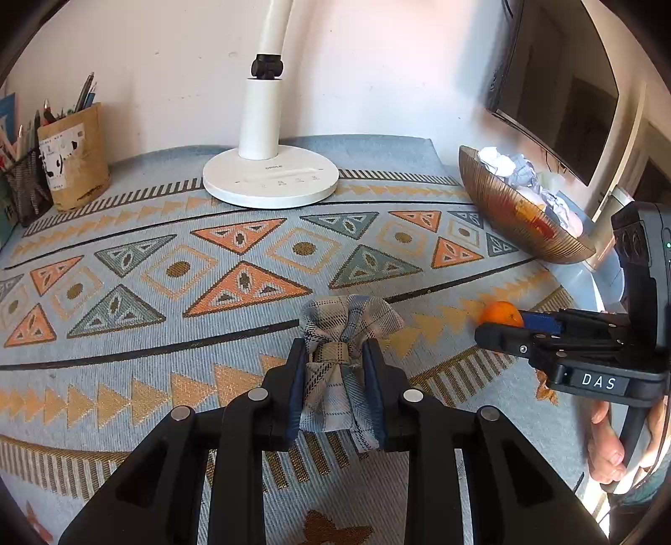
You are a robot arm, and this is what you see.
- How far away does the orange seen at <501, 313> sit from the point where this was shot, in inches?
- 6.1in
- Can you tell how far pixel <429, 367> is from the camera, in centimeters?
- 14.9cm
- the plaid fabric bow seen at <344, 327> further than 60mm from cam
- Yes
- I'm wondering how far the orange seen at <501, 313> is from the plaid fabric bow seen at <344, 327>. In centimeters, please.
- 11.7cm
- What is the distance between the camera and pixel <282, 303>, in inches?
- 6.4in
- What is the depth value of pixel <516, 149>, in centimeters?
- 52.0cm
